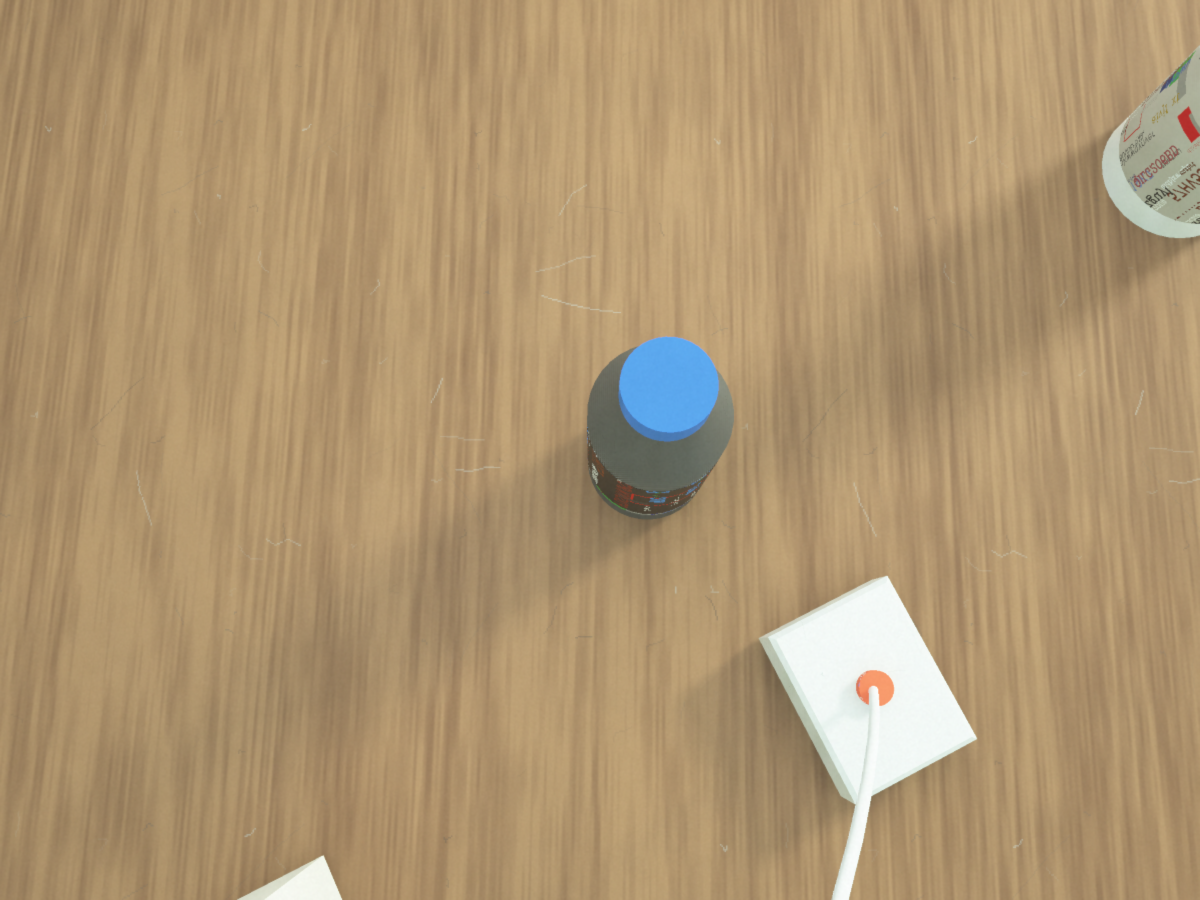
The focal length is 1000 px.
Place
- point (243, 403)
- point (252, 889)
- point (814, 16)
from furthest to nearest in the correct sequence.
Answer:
point (814, 16) > point (243, 403) > point (252, 889)

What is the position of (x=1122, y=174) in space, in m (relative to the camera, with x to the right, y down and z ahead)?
(0.228, -0.120, 0.438)

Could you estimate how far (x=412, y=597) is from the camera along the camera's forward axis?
413 mm

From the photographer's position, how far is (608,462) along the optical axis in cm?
33.7

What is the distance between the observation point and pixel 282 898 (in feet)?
1.10

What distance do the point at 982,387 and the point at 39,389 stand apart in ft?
1.33

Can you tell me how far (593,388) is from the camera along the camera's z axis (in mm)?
341

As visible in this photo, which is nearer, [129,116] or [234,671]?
[234,671]

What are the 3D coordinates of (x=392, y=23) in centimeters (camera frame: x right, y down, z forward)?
(-9.6, -19.8, 46.5)

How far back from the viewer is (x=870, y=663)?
1.258 feet

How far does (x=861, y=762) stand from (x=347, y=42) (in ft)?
1.25

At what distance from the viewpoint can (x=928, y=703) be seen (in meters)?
0.38

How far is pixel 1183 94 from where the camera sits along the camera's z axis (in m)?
0.39

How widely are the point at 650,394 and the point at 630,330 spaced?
138mm

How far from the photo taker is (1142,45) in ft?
1.53

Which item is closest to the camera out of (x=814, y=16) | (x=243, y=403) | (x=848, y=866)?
(x=848, y=866)

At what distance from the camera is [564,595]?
1.357ft

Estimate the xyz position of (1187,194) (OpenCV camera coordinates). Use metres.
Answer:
(0.243, -0.105, 0.415)

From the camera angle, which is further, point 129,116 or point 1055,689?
point 129,116

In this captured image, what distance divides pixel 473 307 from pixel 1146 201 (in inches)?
11.59

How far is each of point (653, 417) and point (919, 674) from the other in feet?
0.54

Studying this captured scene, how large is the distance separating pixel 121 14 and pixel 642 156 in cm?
25.1

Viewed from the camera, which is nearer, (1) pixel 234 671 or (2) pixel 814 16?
(1) pixel 234 671
